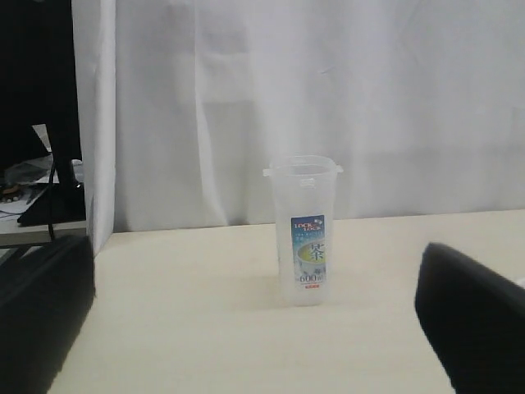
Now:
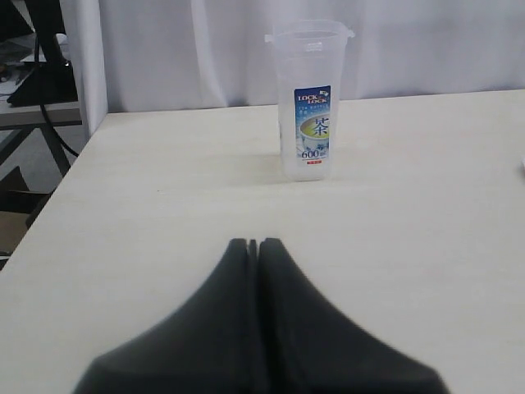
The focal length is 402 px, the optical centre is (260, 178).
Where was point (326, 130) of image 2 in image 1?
[322, 255]
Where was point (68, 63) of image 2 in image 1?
[80, 185]
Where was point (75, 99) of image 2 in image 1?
[83, 218]
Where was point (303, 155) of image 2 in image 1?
[301, 279]
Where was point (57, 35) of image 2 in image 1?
[73, 161]
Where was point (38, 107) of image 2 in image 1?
[46, 227]
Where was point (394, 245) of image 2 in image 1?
[397, 379]
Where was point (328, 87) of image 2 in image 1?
[322, 216]
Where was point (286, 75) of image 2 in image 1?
[283, 206]
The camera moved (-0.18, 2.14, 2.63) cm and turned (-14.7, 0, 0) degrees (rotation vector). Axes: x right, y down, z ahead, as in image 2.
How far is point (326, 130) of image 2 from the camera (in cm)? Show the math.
In image 1: (322, 255)
Lens distortion: small
With the camera's turn undone = (322, 255) rotated by (14.7, 0, 0) degrees = (321, 151)
Disparity in y = 151 - 130 = 21 px
Pixels from centre = 151 - 178 = -27 px
Depth = (focal length × move down - pixels from centre × move ahead) / disparity = (402 × 2.14 - (-27) × 2.63) / 21 = (860.28 - (-71.01)) / 21 = 931.29 / 21 = 44.3 cm
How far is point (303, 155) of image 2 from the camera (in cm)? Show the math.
In image 1: (301, 279)
Lens distortion: small
With the camera's turn undone = (301, 279) rotated by (14.7, 0, 0) degrees = (300, 174)
Disparity in y = 174 - 155 = 19 px
Pixels from centre = 174 - 178 = -4 px
Depth = (focal length × move down - pixels from centre × move ahead) / disparity = (402 × 2.14 - (-4) × 2.63) / 19 = (860.28 - (-10.52)) / 19 = 870.8 / 19 = 45.8 cm
